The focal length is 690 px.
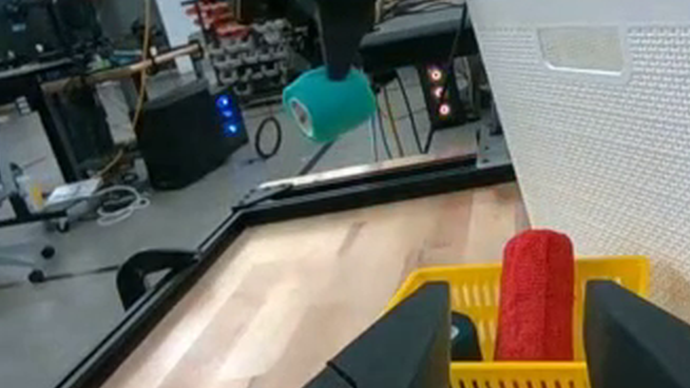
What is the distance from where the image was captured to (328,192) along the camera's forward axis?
86.5 cm

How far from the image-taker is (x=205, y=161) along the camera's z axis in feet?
15.85

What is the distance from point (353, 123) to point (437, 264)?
17.4 cm

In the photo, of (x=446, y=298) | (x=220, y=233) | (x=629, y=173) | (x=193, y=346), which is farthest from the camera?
(x=220, y=233)

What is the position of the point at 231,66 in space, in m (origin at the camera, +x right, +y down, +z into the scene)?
(-0.814, -0.940, 5.212)

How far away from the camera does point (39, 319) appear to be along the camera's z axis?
3.12m

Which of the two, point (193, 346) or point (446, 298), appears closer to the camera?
point (446, 298)

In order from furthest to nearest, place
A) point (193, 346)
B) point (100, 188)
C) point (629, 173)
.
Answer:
point (100, 188) → point (193, 346) → point (629, 173)

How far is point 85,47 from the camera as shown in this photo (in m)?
4.57

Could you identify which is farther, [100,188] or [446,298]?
[100,188]

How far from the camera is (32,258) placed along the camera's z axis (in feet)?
12.72

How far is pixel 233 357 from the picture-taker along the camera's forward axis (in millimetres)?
557

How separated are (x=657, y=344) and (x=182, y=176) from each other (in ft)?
15.49

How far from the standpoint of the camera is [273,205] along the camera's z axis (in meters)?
0.88

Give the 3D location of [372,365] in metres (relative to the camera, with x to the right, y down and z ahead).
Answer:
(0.003, 0.019, 0.075)

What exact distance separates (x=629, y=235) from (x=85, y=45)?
4.64 meters

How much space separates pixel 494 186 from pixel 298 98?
1.152ft

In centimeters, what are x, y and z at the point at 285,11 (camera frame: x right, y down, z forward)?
(-4.6, -14.9, 56.9)

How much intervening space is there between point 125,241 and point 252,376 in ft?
11.56

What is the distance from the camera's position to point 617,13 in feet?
1.15

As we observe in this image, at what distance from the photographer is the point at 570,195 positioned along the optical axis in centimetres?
47.6

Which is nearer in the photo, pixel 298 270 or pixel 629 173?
pixel 629 173

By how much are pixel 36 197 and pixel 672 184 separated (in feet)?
14.96
